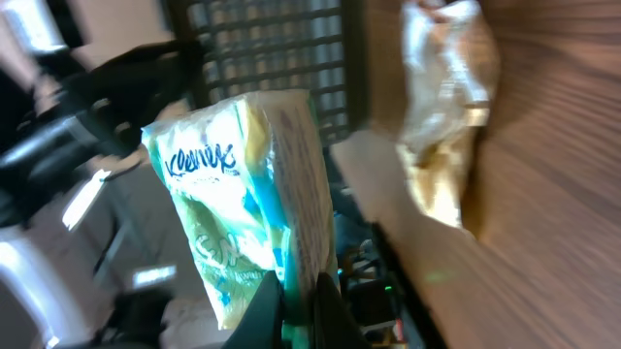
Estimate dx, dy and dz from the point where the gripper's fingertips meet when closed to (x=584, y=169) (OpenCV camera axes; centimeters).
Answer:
(15.5, -3.7, 8.0)

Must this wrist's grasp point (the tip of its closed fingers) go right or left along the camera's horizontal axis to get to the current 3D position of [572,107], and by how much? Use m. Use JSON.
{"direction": "right", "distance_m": 0.149}

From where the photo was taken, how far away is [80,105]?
8.69 inches

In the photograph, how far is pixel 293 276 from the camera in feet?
0.288

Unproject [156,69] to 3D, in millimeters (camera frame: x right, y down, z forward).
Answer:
(-112, -77, 232)

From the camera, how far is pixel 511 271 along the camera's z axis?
248 millimetres

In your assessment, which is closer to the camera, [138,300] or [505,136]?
[505,136]

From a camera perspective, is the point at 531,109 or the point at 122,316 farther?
the point at 122,316

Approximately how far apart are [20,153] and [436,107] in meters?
0.349

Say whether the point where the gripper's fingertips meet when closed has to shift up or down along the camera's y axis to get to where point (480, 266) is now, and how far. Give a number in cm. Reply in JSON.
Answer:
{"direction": "down", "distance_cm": 5.1}

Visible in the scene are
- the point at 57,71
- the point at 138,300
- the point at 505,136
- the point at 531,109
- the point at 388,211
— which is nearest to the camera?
the point at 531,109

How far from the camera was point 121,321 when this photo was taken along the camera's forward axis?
0.409m

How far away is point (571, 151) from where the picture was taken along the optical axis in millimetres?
181

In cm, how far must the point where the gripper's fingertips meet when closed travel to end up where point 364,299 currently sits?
41.8

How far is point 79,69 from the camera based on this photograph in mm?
257

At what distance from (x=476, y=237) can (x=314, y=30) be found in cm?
34.0

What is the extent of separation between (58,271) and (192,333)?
0.174m

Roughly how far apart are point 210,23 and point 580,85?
39.5 centimetres

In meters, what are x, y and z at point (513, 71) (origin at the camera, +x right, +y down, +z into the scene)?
(0.139, -0.069, 0.211)

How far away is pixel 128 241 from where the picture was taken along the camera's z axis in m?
3.846

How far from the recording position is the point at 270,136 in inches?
3.25

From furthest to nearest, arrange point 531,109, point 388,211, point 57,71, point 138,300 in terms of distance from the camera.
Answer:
point 388,211 → point 138,300 → point 57,71 → point 531,109

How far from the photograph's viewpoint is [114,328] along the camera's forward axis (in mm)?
402

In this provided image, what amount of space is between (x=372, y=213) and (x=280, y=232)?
22.17 inches

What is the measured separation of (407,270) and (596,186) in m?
0.344

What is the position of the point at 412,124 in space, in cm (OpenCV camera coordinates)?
(9.7, -4.5, 29.2)
